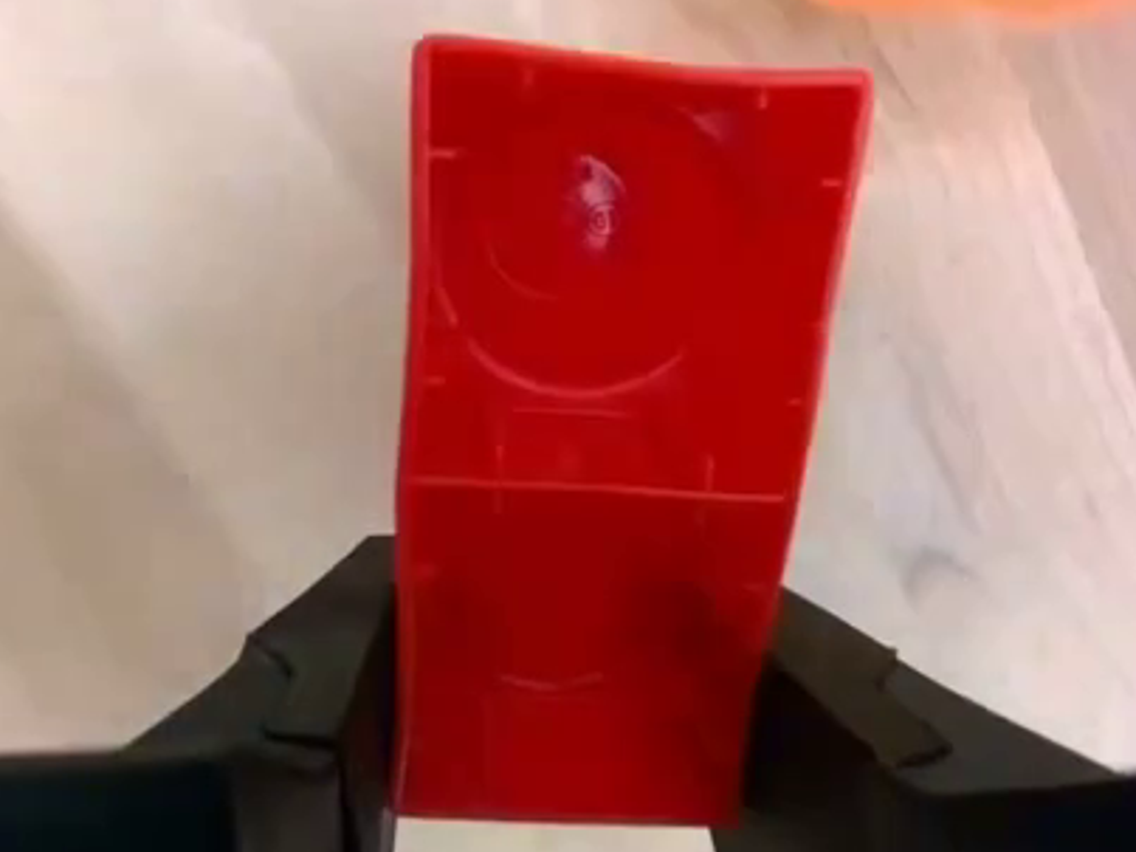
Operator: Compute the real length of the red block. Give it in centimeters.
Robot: 6.4cm.
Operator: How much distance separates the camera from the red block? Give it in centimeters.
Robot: 7.2cm.
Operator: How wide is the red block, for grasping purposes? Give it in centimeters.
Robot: 3.2cm.
